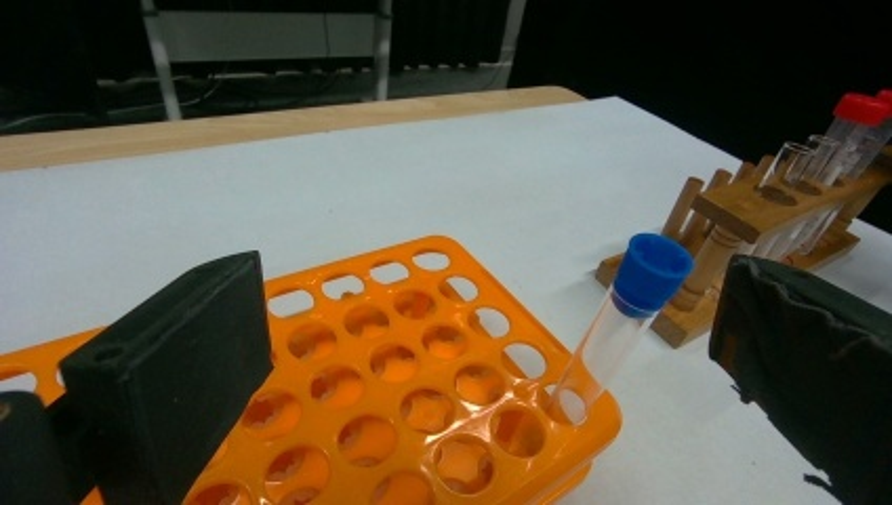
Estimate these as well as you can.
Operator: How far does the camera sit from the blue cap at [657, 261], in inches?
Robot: Around 4.6in.
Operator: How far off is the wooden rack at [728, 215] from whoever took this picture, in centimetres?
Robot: Around 22.0cm.
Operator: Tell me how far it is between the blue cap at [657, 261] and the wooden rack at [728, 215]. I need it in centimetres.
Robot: Around 13.4cm.
